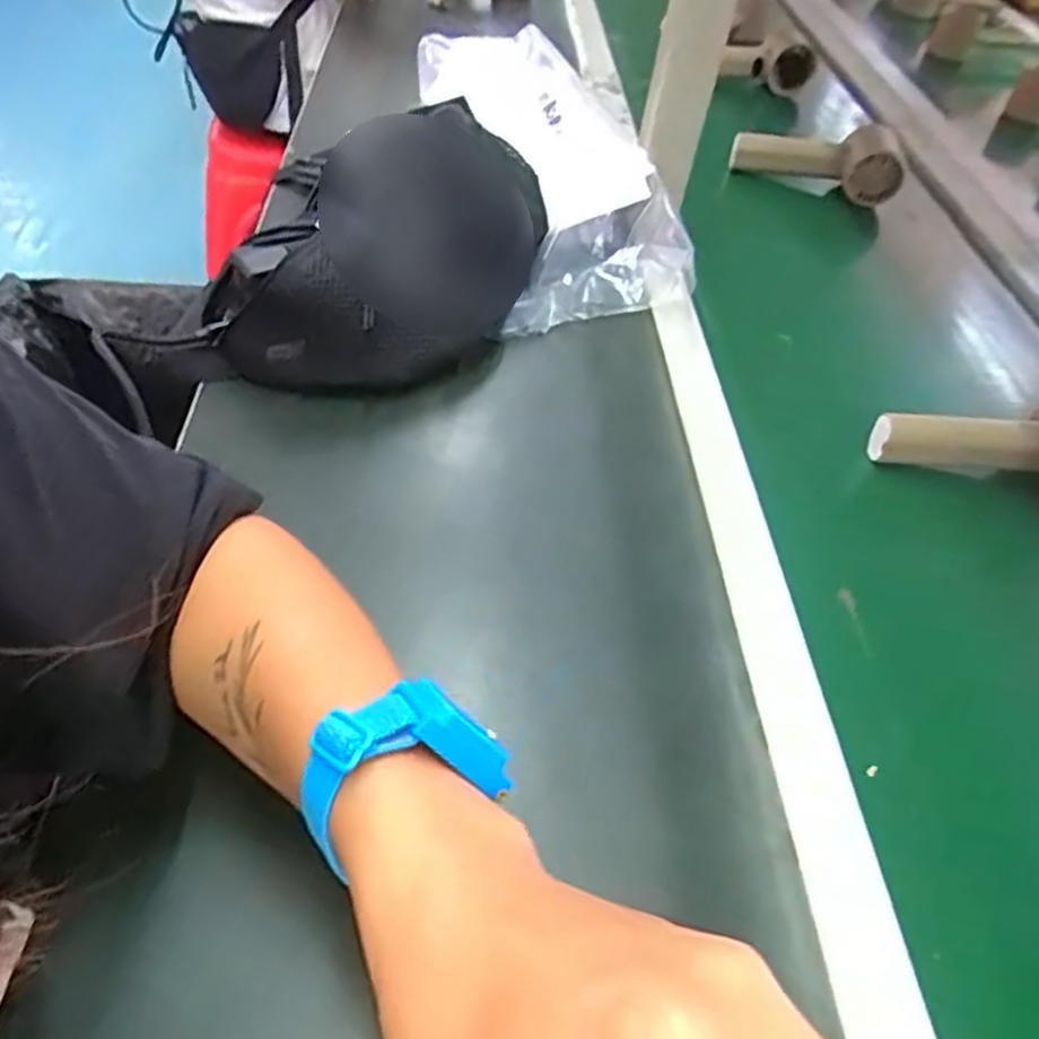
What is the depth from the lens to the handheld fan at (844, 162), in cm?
81.6
